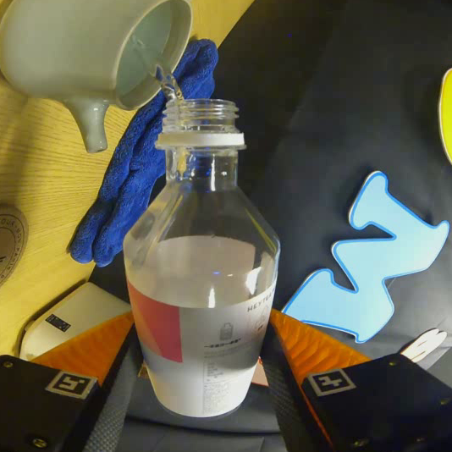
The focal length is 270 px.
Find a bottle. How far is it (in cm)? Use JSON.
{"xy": [199, 244], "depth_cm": 8.2}
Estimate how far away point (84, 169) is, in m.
0.278
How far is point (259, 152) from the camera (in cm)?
41.0
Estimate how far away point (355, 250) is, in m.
0.404
